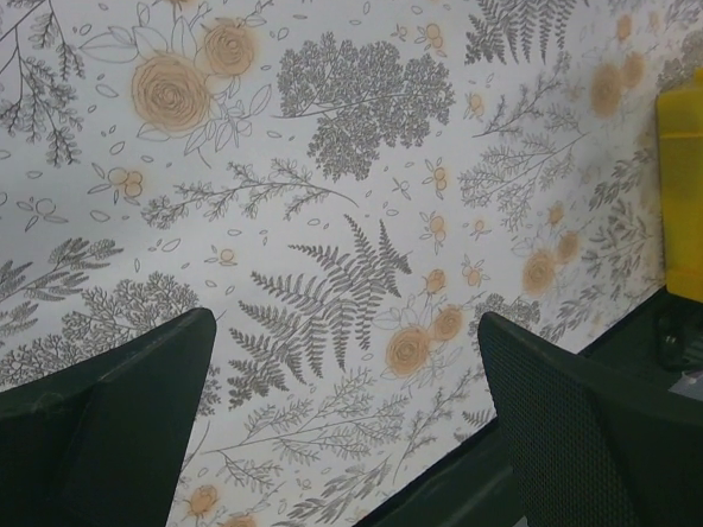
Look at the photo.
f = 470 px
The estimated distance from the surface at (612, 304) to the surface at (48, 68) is 50.8 centimeters.
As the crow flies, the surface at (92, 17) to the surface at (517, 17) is 28.7 centimeters.
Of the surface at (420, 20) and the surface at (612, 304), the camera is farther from the surface at (612, 304).
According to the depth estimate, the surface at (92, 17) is 22.1 centimeters from the camera.
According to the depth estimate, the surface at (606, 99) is 41.3 centimeters from the camera.
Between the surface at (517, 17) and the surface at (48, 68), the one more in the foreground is the surface at (48, 68).
